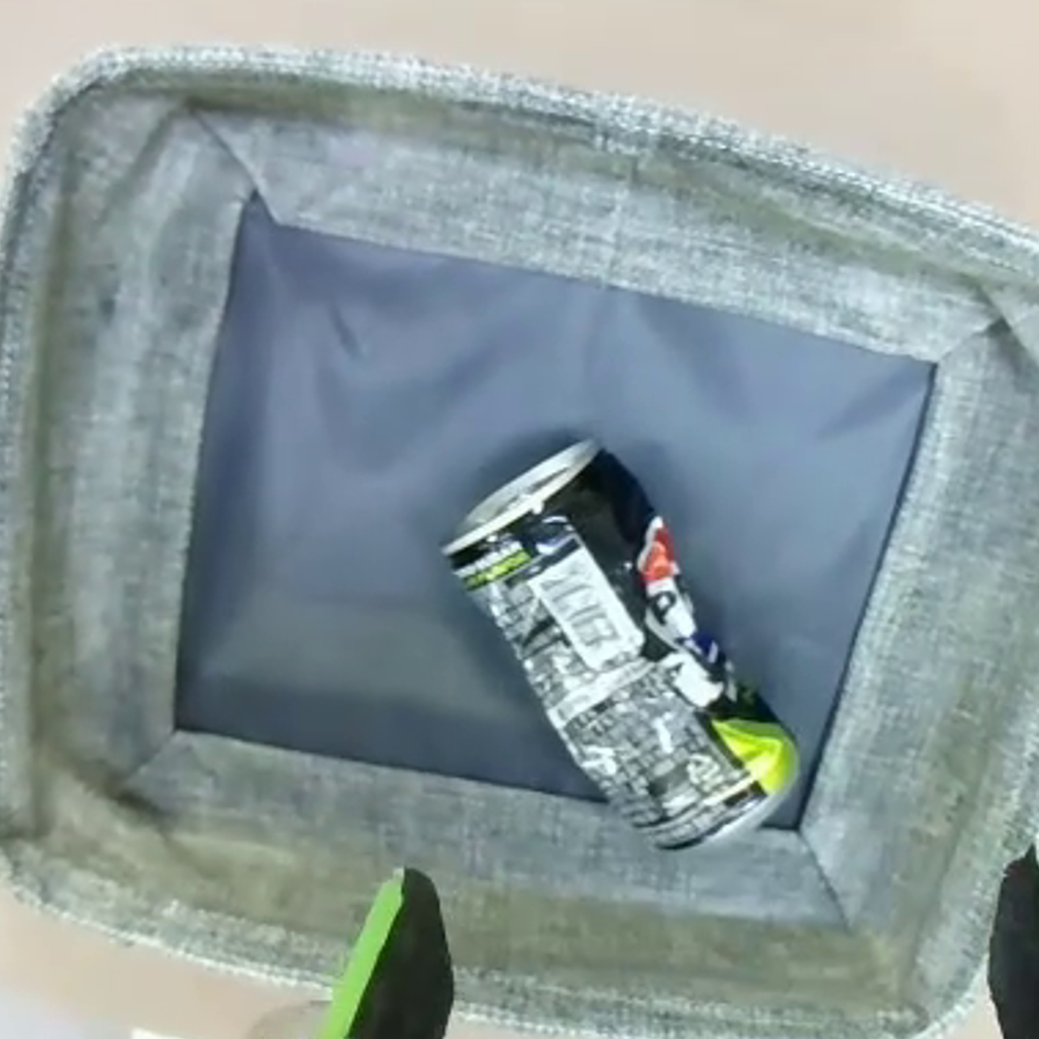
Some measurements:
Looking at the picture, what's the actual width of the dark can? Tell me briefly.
Just about 4.7 cm.
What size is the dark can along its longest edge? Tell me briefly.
About 11.3 cm, I think.
